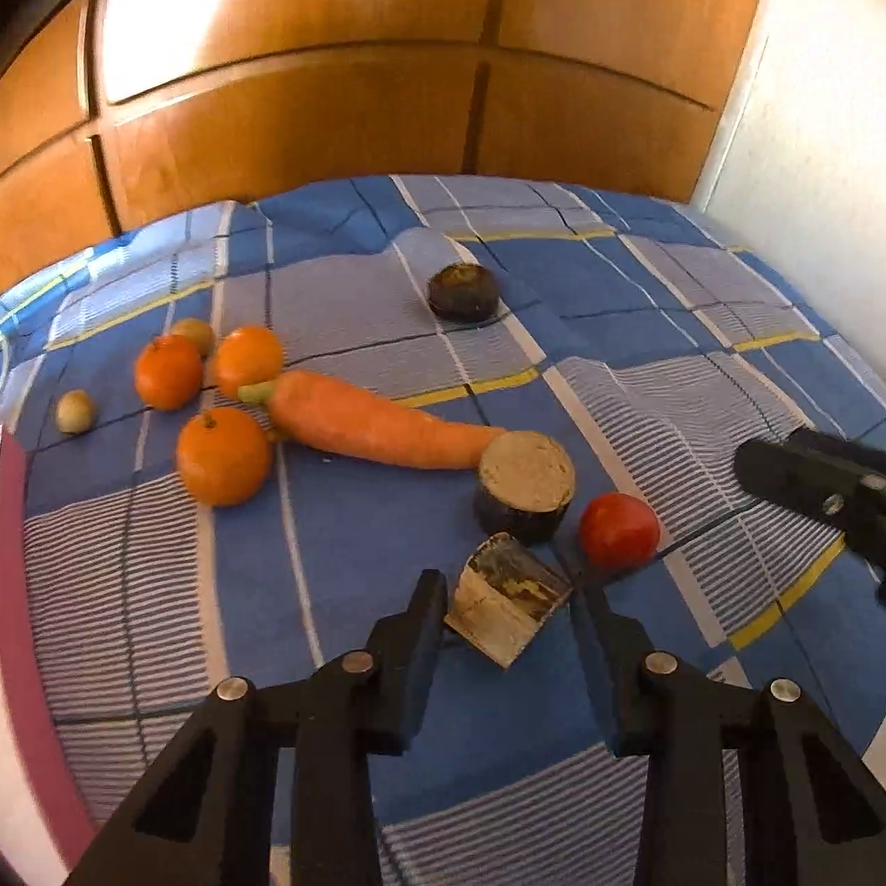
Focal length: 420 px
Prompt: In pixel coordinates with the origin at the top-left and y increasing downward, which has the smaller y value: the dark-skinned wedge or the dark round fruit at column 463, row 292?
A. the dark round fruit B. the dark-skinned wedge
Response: A. the dark round fruit

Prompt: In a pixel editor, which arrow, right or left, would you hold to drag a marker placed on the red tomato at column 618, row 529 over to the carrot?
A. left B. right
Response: A. left

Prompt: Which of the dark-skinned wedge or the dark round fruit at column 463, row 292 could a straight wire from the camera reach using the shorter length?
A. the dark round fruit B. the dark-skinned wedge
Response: B. the dark-skinned wedge

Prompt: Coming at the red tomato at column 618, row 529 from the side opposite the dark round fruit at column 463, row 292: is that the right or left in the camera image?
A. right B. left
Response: A. right

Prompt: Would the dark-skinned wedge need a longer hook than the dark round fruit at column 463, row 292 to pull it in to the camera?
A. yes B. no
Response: B. no

